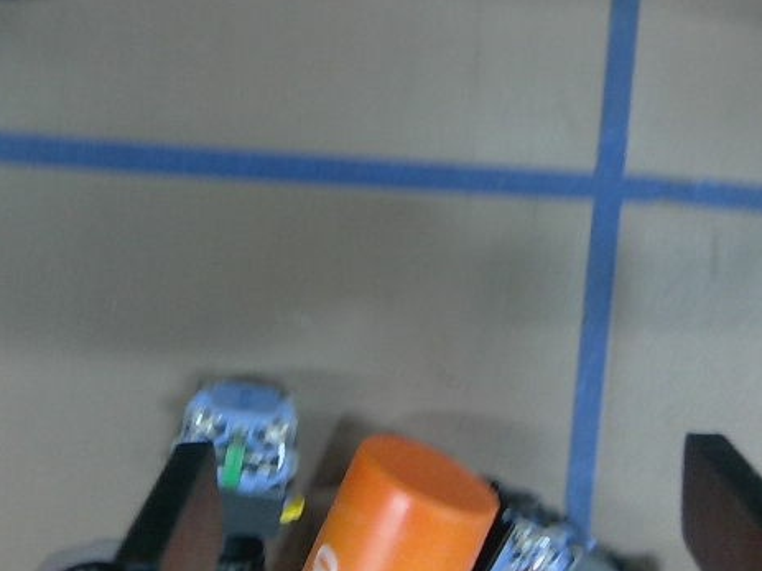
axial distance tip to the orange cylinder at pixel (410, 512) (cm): 4.9
